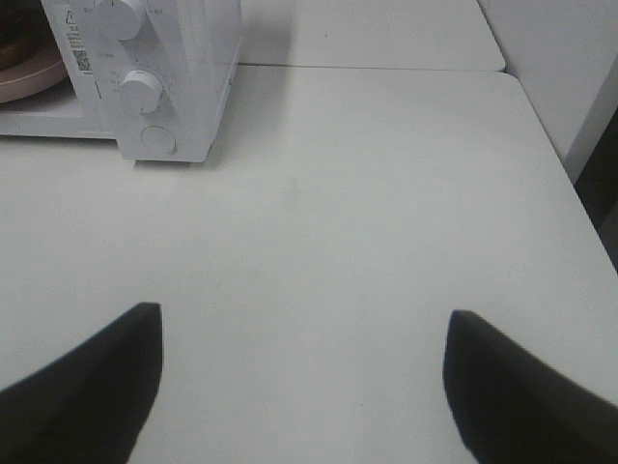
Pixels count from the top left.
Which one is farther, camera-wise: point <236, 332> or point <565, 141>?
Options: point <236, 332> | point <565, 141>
point <565, 141>
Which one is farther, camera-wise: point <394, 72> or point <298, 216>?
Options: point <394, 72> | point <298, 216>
point <394, 72>
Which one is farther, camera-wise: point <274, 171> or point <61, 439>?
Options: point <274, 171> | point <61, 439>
point <274, 171>
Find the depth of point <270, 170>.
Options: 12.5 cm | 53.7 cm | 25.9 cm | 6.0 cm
53.7 cm
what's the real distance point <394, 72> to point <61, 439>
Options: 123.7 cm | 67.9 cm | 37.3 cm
67.9 cm
